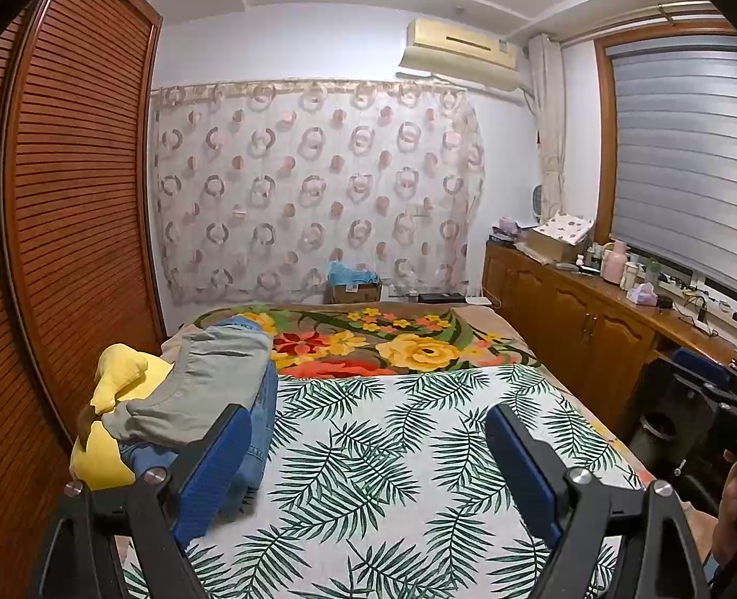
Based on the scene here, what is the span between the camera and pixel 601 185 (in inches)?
67.79

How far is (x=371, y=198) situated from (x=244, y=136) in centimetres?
101.5

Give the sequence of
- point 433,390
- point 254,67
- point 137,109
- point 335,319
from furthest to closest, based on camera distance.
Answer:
point 254,67 → point 335,319 → point 137,109 → point 433,390

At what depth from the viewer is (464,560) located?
26.0 centimetres

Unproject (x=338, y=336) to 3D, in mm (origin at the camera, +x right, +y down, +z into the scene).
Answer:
(-126, 158, 1384)

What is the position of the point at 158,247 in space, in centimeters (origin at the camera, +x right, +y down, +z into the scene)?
(-155.0, -41.4, 204.3)

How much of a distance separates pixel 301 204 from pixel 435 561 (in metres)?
2.214

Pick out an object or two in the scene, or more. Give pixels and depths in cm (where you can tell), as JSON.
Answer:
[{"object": "yellow pillow", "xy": [111, 385], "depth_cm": 54.5}, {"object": "palm-leaf sheet", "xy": [375, 470], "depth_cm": 39.4}, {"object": "floral blanket", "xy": [402, 345], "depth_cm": 134.3}, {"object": "wooden cabinet", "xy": [586, 319], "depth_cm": 152.5}, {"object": "louvred wooden wardrobe", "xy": [58, 207]}]

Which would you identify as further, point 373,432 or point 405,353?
point 405,353

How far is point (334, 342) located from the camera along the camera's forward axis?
1333 mm

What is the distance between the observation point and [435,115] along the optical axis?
2119 mm

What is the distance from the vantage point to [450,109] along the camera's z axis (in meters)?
2.113

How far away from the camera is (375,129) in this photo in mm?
2107

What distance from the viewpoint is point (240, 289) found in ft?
7.508

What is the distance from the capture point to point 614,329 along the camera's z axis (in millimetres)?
1319

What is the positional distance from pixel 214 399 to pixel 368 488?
22.5 cm

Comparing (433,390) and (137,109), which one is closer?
(433,390)

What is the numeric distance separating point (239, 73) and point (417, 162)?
4.828ft
